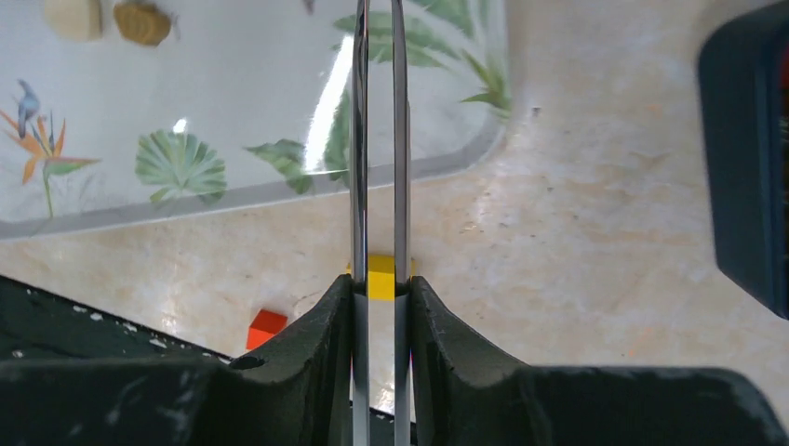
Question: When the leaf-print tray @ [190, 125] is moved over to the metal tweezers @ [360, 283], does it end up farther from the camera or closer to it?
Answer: closer

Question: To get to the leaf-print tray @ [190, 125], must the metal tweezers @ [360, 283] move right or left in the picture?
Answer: left

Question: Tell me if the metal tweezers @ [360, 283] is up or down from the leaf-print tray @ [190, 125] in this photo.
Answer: down

